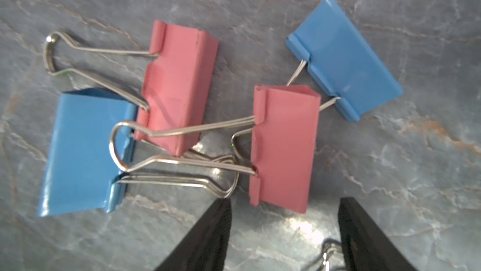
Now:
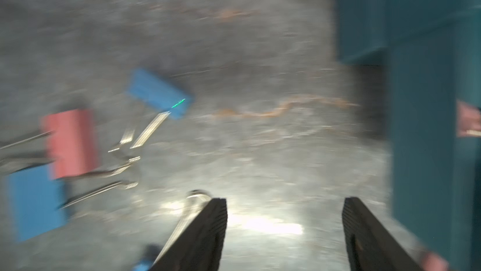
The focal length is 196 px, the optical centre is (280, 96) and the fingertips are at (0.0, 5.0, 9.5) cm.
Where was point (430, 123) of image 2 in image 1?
out of view
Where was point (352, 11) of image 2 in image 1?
out of view
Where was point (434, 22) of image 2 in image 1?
out of view
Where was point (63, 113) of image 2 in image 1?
[180, 31]
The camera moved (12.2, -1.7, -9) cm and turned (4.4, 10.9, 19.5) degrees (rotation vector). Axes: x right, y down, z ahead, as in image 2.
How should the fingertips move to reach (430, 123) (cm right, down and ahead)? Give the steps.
In image 1: out of view, so can't triangulate
Depth ≈ 13.2 cm
Right of the camera = (x - centre x) · depth / focal length = (430 - 280) · 13.2 / 196 = 10.1 cm
Down from the camera = (y - centre y) · depth / focal length = (123 - 96) · 13.2 / 196 = 1.8 cm
From the fingertips = (right, down, depth) - fingertips = (10.1, 1.8, 13.2) - (0.0, 5.0, 9.5) = (10.1, -3.2, 3.7) cm
Between the fingers? no
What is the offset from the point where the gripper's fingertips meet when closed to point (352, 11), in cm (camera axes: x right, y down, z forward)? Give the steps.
In image 1: out of view, so can't triangulate
Depth ≈ 20.9 cm
Right of the camera ≈ 7.7 cm
Down from the camera ≈ -8.5 cm
From the fingertips = (right, down, depth) - fingertips = (7.7, -8.5, 20.9) - (0.0, 5.0, 9.5) = (7.7, -13.5, 11.4) cm
Between the fingers? no
